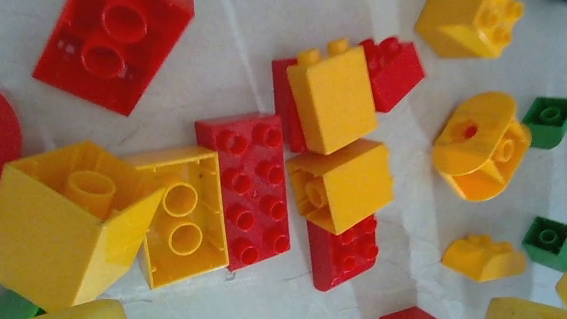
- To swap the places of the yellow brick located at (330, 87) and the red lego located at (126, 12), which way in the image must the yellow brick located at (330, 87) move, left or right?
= left
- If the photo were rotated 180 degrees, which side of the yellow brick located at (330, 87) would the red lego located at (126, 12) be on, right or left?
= right
